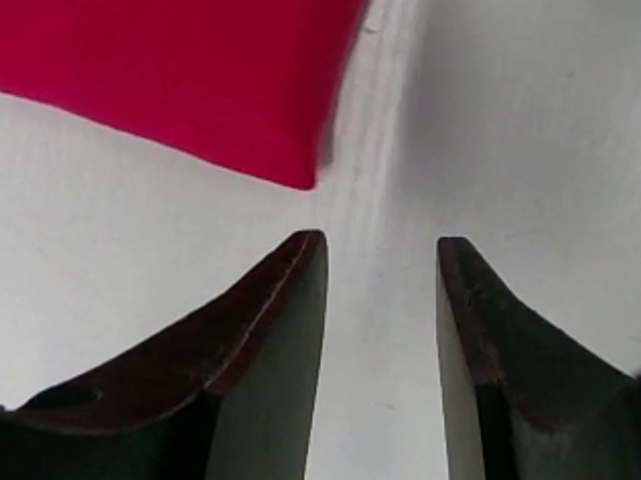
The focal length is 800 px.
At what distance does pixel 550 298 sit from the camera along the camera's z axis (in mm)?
204

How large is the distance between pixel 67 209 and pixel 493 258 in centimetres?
12.0

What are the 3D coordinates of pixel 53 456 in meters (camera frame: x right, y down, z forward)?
(-0.015, 0.012, 0.047)

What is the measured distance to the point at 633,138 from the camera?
183mm

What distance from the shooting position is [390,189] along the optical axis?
20.5cm

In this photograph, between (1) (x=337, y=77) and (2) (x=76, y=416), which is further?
(1) (x=337, y=77)

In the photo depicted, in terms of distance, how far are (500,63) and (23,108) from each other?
13.0 centimetres

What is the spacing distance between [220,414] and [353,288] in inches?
5.66

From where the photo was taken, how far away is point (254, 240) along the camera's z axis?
221 millimetres

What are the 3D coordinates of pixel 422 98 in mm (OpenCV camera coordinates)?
(25, -35, 193)

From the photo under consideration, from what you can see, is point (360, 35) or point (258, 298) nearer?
point (258, 298)

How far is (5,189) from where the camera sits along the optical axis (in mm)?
235

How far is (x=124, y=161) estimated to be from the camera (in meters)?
0.222

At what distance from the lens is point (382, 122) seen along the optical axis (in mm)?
199

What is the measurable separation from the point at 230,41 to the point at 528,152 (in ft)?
0.255

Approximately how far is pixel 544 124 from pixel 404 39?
1.58 inches

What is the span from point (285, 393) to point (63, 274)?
0.146 meters

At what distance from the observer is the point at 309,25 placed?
0.607ft

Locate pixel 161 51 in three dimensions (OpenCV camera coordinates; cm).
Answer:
(-3.9, -4.6, 19.6)

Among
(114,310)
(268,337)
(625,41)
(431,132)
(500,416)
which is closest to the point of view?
(500,416)

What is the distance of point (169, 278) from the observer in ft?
0.761

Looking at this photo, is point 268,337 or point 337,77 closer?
point 268,337

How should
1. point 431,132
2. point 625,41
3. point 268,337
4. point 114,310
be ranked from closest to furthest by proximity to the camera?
point 268,337 → point 625,41 → point 431,132 → point 114,310
